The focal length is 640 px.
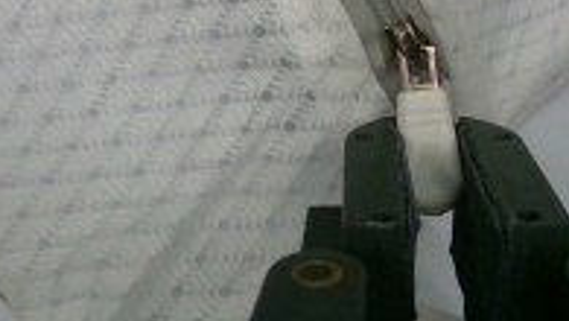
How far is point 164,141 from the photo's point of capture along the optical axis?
0.130 metres

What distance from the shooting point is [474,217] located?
0.272 feet

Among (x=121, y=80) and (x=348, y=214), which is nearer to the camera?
(x=348, y=214)

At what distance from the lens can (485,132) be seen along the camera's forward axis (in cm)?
9.2

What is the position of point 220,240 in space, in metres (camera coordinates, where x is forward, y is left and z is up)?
(0.129, 0.012, -0.016)

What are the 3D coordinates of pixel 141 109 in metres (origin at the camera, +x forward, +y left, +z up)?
(0.130, 0.028, 0.010)

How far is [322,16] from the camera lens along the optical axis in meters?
0.111

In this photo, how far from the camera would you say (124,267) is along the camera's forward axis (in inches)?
5.06

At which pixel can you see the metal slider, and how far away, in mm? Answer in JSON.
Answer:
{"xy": [412, 53], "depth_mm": 99}

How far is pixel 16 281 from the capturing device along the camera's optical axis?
0.421ft

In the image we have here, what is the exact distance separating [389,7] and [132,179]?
60 millimetres

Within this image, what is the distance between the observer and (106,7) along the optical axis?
0.132m

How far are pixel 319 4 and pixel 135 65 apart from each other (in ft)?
0.137

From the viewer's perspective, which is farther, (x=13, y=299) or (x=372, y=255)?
(x=13, y=299)

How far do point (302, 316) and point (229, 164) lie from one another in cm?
7.0

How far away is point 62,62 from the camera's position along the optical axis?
131 millimetres

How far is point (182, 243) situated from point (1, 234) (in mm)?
33

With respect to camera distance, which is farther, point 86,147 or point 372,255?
point 86,147
